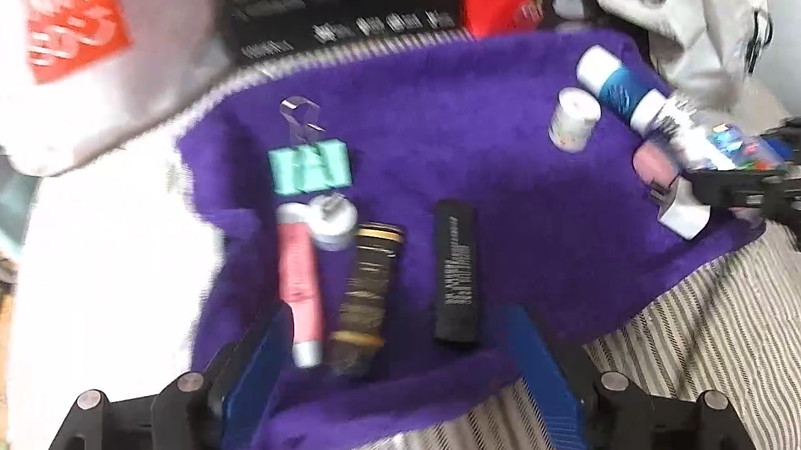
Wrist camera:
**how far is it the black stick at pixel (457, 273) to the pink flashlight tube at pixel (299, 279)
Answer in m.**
0.077 m

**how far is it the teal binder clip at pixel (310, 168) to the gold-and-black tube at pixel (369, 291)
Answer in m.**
0.083 m

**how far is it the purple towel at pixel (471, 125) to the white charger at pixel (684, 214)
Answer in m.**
0.155 m

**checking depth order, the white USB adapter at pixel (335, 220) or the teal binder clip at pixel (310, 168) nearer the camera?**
The white USB adapter

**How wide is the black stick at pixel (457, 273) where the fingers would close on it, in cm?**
2.0 cm

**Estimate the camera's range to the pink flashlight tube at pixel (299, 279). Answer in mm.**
178 mm

